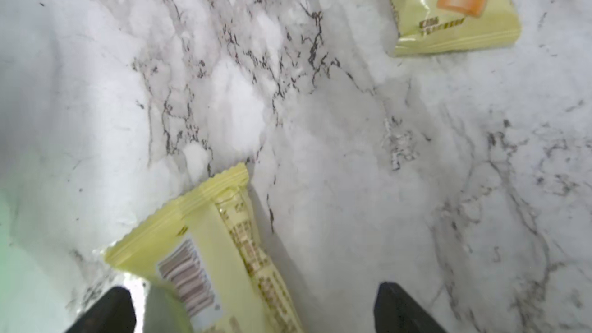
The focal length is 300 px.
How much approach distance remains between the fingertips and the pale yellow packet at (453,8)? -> 6.9 centimetres
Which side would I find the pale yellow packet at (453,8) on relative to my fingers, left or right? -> Right
